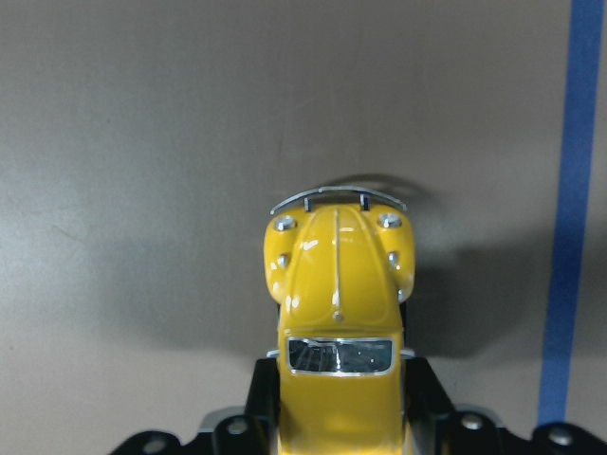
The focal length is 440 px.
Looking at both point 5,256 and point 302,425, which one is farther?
point 5,256

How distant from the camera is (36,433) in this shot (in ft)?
0.608

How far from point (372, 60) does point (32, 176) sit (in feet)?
0.424

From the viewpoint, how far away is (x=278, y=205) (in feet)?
0.516

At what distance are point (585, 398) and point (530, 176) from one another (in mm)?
88

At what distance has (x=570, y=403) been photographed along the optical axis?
16.6 cm

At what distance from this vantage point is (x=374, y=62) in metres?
0.146

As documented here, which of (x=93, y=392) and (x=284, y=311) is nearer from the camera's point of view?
(x=284, y=311)

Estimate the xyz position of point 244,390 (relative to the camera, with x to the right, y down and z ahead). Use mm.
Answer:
(-25, 64, 174)

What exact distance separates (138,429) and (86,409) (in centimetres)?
2.3

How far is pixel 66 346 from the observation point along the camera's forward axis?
0.176m

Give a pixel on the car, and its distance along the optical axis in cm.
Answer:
(336, 284), 12.6 cm

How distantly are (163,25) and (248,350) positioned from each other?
12.1cm

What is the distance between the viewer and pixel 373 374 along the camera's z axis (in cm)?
12.2

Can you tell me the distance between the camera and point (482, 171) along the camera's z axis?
0.495ft

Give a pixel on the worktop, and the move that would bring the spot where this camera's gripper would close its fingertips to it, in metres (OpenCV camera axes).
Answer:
(143, 141), offset (-0.070, -0.089, -0.003)

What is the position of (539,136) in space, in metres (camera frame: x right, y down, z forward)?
(0.078, -0.031, 0.147)

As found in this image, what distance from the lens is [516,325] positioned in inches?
6.35

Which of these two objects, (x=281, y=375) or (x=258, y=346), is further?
(x=258, y=346)
